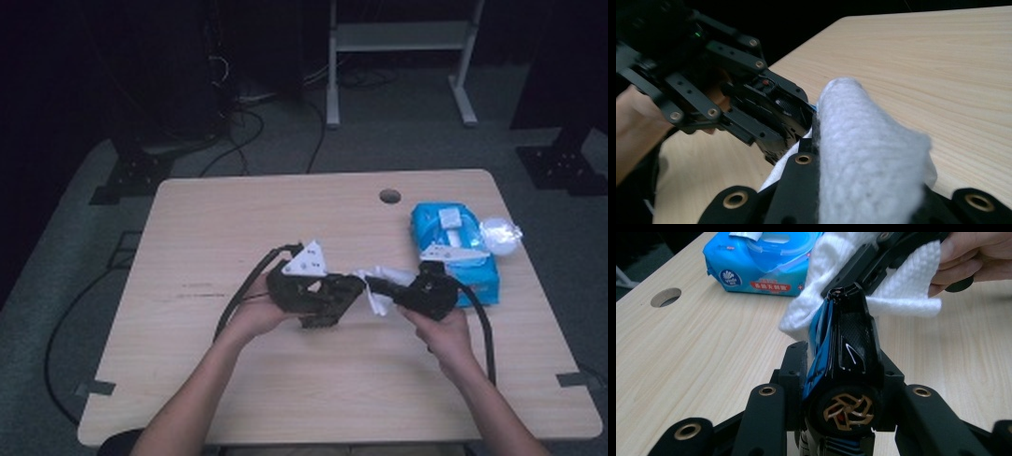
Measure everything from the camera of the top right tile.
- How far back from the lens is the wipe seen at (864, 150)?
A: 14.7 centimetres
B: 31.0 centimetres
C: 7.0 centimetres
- C
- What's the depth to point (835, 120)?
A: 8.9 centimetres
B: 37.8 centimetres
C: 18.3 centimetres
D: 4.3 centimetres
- A
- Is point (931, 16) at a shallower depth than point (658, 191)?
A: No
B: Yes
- A
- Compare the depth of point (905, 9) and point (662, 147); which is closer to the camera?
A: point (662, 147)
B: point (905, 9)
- A
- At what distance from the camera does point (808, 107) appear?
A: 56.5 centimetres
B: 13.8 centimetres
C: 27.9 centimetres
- B
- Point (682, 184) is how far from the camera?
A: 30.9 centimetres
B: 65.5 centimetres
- A
